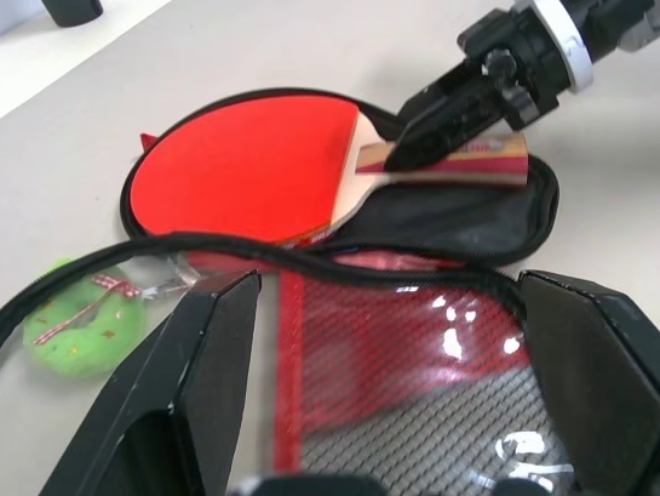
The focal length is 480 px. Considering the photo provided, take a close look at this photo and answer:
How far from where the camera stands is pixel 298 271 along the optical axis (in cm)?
23.8

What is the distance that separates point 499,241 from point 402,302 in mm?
63

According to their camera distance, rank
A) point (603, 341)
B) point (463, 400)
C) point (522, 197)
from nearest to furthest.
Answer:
1. point (603, 341)
2. point (463, 400)
3. point (522, 197)

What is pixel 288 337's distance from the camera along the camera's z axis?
21.8cm

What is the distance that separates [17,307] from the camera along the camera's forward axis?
0.794 feet

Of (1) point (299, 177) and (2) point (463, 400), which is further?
(1) point (299, 177)

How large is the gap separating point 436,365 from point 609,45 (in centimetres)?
17.8

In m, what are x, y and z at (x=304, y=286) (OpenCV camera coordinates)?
(-0.012, 0.019, 0.235)

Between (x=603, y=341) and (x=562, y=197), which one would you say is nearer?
(x=603, y=341)

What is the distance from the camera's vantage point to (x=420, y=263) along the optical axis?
0.776ft

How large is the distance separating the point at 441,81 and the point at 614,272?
0.14 meters

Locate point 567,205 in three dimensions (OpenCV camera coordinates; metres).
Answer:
(0.133, -0.024, 0.259)

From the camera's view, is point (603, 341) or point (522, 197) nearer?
point (603, 341)

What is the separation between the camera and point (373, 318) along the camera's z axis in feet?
0.72

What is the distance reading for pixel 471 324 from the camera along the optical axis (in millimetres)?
212

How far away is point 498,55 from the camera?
0.22 meters

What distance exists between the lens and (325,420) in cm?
18.6

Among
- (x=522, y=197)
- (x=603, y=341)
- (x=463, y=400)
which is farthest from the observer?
(x=522, y=197)

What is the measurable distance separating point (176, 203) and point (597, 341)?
25.1cm

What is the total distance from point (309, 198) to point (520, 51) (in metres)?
0.13

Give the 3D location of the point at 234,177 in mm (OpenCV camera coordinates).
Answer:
(-58, -43, 294)

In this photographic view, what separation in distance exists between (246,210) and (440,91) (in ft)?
0.43

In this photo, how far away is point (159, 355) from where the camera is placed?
2.69 inches
